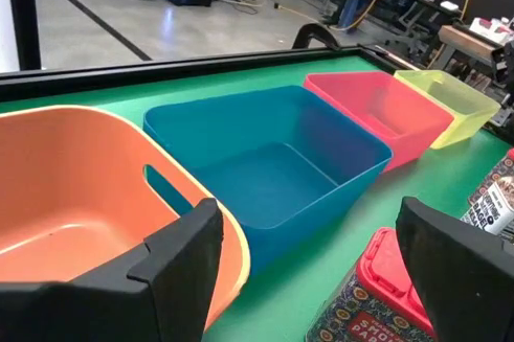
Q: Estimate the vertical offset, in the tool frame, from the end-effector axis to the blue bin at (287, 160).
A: down by 3.0 inches
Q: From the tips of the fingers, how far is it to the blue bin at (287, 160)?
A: about 10.5 inches
